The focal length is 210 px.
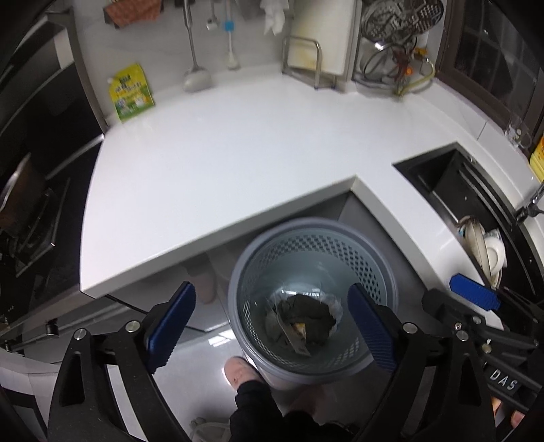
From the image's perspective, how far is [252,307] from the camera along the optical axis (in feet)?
1.258

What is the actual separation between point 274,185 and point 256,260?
0.406 ft

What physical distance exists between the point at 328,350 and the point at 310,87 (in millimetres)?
735

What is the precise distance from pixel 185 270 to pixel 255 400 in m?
0.505

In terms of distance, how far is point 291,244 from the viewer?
1.279 feet

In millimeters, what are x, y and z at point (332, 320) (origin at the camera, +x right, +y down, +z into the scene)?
(138, 212, 429)

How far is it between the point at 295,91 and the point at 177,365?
4.052 ft

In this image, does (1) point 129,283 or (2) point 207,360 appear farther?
(2) point 207,360

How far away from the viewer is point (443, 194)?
0.531 meters

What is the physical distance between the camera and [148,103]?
1.627 ft

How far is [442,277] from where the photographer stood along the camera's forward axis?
22.0 cm

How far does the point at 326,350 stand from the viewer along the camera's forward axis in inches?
15.46

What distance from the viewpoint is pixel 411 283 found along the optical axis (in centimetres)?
30.2

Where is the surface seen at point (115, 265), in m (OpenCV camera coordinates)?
(-0.222, 0.053, 0.231)

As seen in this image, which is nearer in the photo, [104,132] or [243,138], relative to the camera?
[243,138]

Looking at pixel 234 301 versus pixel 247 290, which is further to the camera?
pixel 247 290

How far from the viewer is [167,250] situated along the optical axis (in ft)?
0.810

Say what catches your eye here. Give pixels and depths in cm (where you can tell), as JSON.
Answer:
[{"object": "grey perforated trash bin", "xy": [307, 238], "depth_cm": 38.0}, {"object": "ladle", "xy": [195, 80], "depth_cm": 49.1}, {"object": "dark grey cloth", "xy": [307, 311], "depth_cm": 44.5}, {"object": "green-yellow pouch", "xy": [131, 91], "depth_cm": 43.6}, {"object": "stove", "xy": [63, 226]}, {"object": "white L-shaped counter", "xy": [221, 163], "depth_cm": 33.5}]
